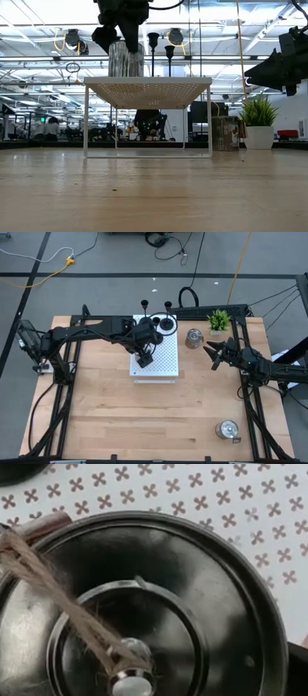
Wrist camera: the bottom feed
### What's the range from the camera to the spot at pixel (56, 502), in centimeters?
17.0 cm

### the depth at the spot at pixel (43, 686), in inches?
3.3 in

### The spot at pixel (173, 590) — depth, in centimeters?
9.2 cm

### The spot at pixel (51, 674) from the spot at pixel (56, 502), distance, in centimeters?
10.7 cm

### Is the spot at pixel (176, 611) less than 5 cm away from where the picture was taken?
nope

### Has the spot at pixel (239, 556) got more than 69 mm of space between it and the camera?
yep

